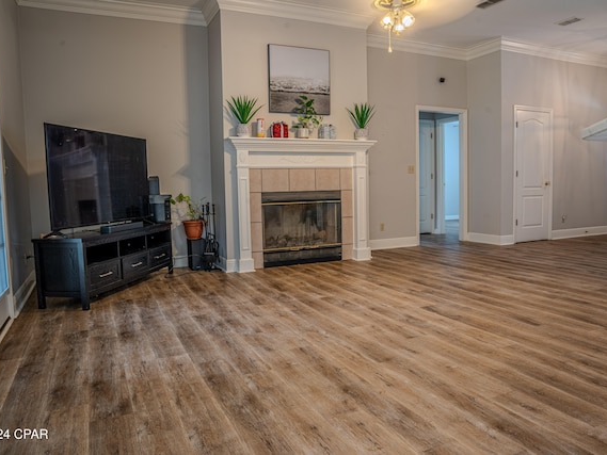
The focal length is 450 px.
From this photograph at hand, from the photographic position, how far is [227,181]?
16.6ft

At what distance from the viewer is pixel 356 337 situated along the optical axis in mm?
2800

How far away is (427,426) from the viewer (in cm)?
174

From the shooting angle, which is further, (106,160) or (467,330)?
(106,160)

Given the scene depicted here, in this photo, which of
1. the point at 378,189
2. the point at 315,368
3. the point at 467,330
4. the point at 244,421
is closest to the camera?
the point at 244,421

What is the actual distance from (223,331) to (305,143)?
112 inches

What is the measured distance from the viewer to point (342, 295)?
12.7 feet

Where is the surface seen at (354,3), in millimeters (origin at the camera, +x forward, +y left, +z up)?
(5153, -592, 2583)

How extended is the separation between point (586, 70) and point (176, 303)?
7.57 meters

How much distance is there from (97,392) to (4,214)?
2.01 metres

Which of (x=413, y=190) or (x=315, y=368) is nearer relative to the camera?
(x=315, y=368)

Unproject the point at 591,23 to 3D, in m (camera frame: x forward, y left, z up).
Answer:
(5.86, -3.82, 2.70)

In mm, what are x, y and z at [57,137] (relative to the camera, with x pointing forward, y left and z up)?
(3716, 2020, 735)

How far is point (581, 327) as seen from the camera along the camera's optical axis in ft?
9.40

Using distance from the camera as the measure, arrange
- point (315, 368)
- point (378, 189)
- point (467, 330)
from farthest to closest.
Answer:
point (378, 189) > point (467, 330) > point (315, 368)

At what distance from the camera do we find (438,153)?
857cm

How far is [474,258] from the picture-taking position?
559cm

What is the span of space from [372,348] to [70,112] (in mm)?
4218

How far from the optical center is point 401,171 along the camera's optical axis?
21.9 feet

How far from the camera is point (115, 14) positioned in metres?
5.02

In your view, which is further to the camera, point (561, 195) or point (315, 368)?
point (561, 195)

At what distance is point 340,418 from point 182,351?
3.90ft

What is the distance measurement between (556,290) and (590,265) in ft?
4.95
